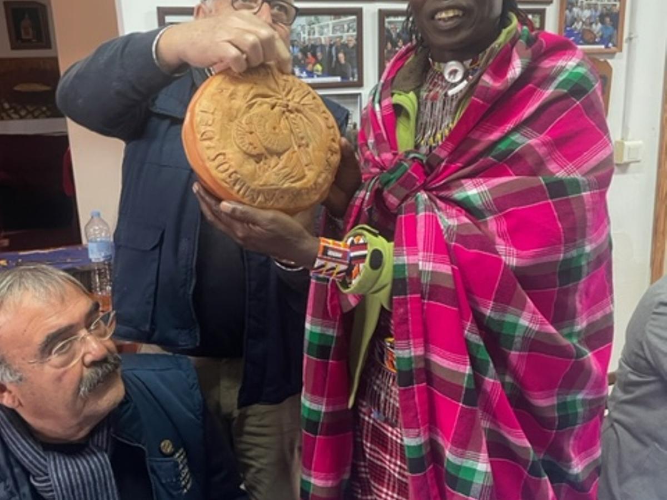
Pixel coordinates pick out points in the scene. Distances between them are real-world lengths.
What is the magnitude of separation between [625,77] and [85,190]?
1886 millimetres

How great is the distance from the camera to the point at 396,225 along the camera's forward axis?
894 mm

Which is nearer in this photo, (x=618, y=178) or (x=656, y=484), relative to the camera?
(x=656, y=484)

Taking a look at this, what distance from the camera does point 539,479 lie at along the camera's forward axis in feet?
2.99

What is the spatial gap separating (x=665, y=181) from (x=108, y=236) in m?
1.91

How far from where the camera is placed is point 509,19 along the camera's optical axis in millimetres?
937

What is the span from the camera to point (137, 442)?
41.1 inches

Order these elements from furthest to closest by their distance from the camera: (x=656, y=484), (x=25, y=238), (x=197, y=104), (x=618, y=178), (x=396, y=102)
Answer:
(x=25, y=238) > (x=618, y=178) > (x=656, y=484) > (x=396, y=102) > (x=197, y=104)

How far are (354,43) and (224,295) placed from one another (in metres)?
0.89

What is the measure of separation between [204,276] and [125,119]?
0.95ft

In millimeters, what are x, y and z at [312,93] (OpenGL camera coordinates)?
(-29, 217, -909)

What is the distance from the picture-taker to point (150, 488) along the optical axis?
1.06 meters

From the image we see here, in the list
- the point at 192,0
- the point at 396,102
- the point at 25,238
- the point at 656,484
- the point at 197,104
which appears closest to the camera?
the point at 197,104

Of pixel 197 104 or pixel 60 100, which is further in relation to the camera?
pixel 60 100

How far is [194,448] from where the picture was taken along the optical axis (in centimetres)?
113

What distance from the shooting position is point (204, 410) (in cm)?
116

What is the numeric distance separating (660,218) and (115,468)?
1924mm

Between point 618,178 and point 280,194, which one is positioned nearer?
point 280,194

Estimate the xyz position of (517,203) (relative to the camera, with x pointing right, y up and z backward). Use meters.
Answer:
(0.24, 0.06, -0.84)

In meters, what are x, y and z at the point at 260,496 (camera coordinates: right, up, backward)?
(-0.15, -0.49, -1.32)

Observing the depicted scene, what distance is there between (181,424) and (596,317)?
0.69 m

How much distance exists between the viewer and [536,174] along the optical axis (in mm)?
855

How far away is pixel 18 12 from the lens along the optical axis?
4109mm
